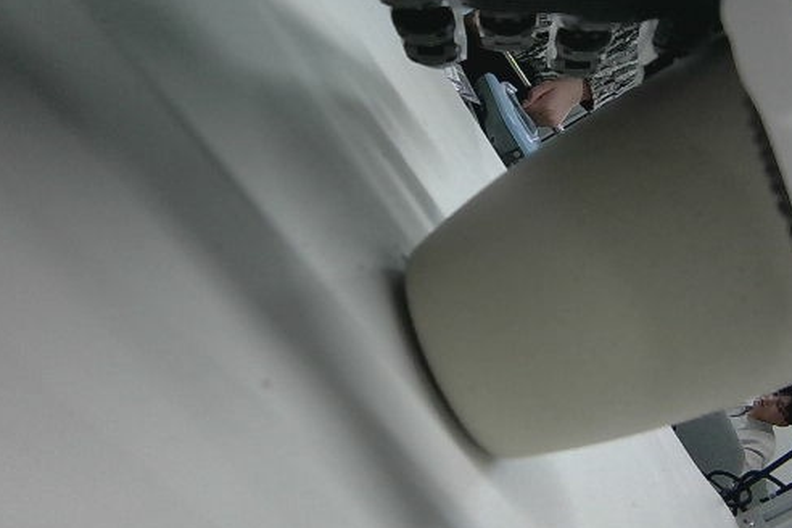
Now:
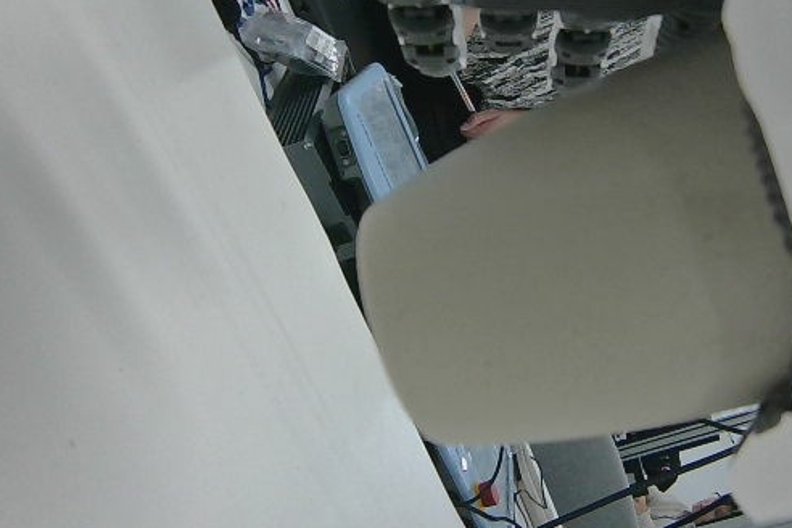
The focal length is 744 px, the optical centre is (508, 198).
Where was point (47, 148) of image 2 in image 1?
hidden
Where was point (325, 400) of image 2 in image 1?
hidden
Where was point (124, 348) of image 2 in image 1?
hidden
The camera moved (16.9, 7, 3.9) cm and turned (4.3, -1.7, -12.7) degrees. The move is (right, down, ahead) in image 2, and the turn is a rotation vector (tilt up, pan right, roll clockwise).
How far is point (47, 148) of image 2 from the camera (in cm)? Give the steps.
Same point in image 1: hidden, so can't triangulate
Depth by eye ≈ 27.3 cm
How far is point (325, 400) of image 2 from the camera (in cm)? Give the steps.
Same point in image 1: hidden, so can't triangulate
Depth by eye ≈ 43.3 cm
